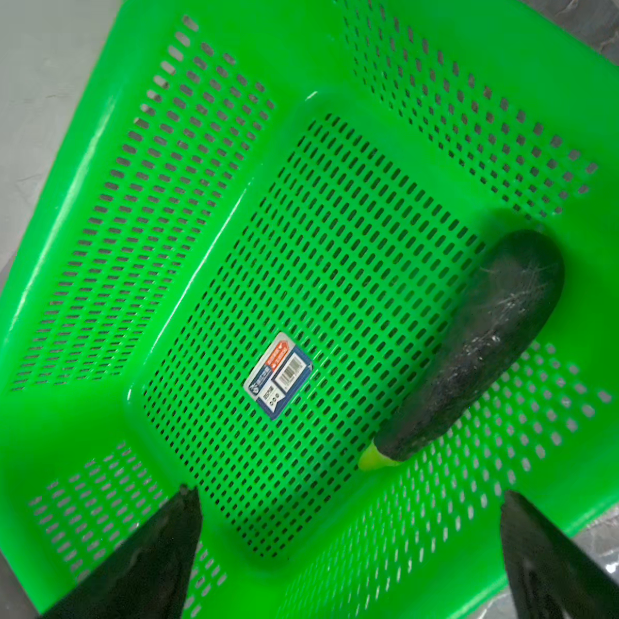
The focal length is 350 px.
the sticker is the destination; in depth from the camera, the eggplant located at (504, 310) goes farther
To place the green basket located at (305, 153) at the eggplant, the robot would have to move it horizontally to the right in the image.
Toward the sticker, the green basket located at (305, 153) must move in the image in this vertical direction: down.
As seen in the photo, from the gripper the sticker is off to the left.
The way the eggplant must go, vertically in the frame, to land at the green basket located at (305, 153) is up.
